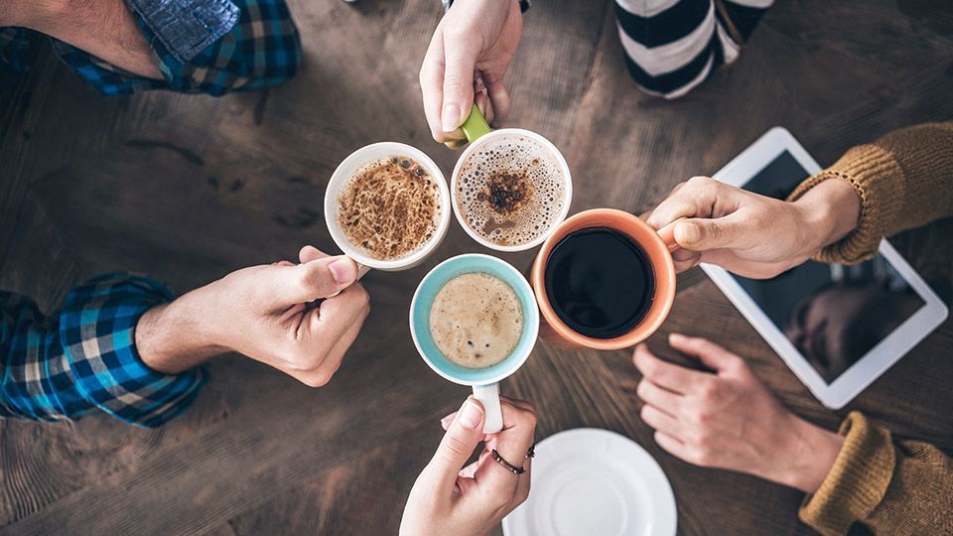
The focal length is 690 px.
Query: I need the actual distance from the orange ceramic cup @ <655, 258> to the white ceramic cup @ <346, 177>, not the on-screen one.
Result: 8.6 inches
Query: I want to know how far the teal ceramic cup @ <462, 372> is from the camera.
Result: 18.6 inches
Query: Compute the depth of the white cup with brown foam @ <509, 187> in camera coordinates.
Result: 19.0 inches
